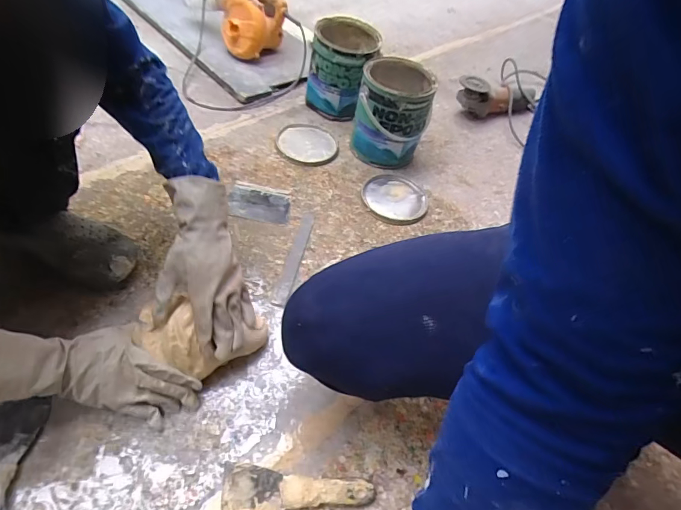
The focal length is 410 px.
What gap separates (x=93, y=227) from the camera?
2.366 feet

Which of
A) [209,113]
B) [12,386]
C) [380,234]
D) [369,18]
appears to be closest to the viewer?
[12,386]

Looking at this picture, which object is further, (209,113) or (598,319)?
(209,113)

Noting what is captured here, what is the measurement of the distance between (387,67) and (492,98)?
1.508 ft

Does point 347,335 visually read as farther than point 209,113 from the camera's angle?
No

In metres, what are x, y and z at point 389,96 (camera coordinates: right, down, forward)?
(0.107, -0.345, 0.889)

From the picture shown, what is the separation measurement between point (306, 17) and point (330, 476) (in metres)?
1.854

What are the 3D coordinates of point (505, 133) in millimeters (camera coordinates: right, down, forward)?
(502, -369, 1252)

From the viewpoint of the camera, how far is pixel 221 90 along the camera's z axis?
3.874ft

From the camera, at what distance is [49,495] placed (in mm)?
495

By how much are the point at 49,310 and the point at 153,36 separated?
4.056 feet

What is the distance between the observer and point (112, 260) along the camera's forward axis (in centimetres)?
66.9

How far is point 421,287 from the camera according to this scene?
0.414 m

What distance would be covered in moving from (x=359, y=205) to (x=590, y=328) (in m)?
0.740

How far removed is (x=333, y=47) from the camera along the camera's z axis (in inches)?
40.30

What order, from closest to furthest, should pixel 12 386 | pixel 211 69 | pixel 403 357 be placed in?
pixel 403 357, pixel 12 386, pixel 211 69

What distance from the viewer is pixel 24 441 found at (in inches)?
20.85

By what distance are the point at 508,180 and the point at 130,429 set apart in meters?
0.986

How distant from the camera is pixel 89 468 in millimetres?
518

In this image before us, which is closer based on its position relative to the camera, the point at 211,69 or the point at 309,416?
the point at 309,416

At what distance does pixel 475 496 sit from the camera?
0.258 metres

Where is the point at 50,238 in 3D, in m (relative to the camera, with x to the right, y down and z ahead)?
(-0.479, -0.027, 0.663)

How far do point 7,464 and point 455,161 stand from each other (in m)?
1.077
